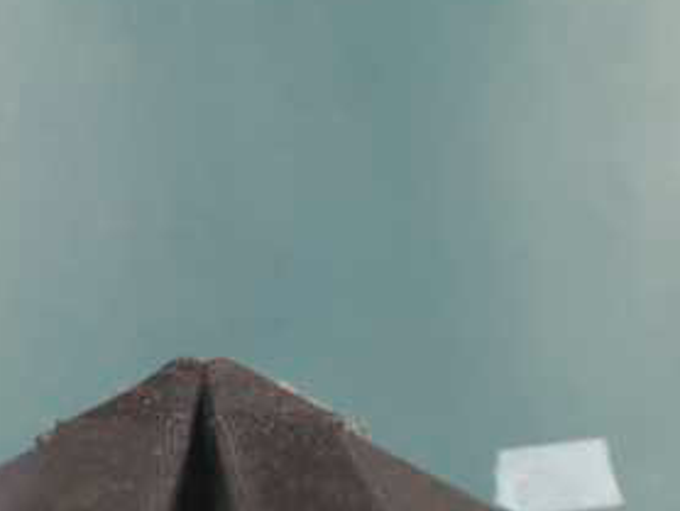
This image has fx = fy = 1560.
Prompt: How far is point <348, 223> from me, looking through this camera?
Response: Maybe 37.9 cm.

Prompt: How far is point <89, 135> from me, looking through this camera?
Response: Maybe 38.9 cm.

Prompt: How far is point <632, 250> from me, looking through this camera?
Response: Maybe 38.6 cm.

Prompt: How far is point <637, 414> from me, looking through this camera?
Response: Maybe 34.8 cm.

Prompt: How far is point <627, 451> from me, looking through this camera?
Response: Maybe 34.0 cm.

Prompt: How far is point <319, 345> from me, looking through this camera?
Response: Maybe 34.9 cm.

